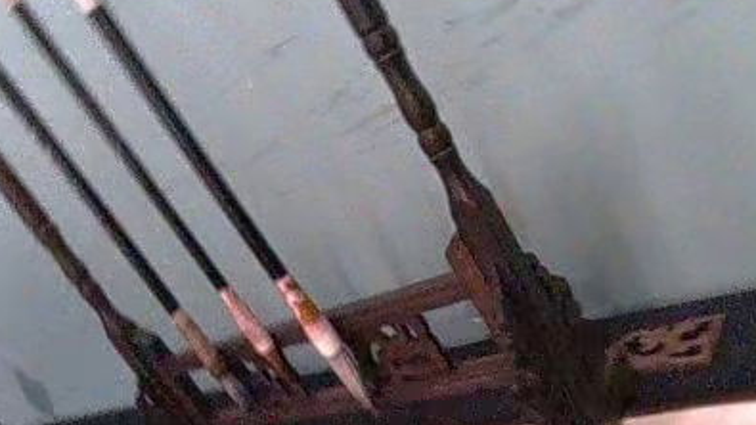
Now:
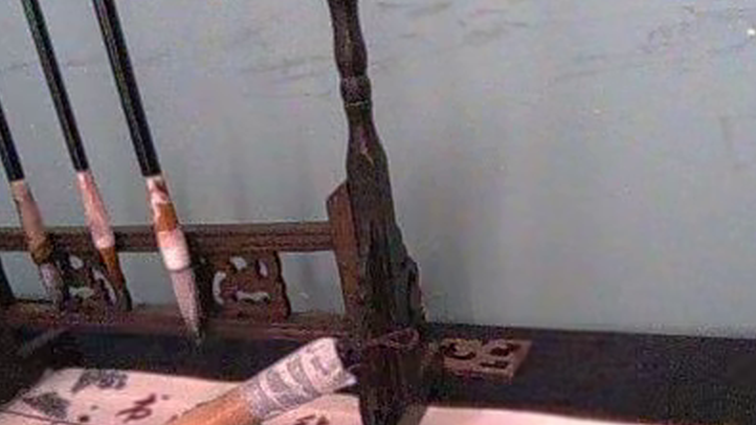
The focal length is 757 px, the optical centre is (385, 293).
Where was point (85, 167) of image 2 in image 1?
[225, 286]
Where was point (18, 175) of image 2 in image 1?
[175, 306]
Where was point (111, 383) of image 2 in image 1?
out of view
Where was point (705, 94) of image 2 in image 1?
out of view
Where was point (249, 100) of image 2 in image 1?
[362, 156]
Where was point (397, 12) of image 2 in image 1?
[469, 24]
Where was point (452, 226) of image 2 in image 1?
[600, 215]
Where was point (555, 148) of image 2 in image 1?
[684, 101]
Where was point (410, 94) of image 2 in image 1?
[511, 99]
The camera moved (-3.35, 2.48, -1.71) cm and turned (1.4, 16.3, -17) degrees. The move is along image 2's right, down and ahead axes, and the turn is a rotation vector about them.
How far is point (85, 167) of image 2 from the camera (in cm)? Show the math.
In image 1: (225, 286)
Lens distortion: small
With the camera's turn undone = (225, 286) rotated by (-1.4, -16.3, 17) degrees = (-10, 219)
Parallax in x = -10 - 85 = -95 px
Pixels from centre = -10 - 385 = -395 px
Depth = (focal length × move right - pixels from centre × move ahead) / parallax = (757 × (-3.35) - (-395) × (-1.71)) / (-95) = (-2535.95 - 675.45) / (-95) = -3211.4 / (-95) = 33.8 cm
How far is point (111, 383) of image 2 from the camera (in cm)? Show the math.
In image 1: out of view, so can't triangulate
Depth ≈ 44.7 cm
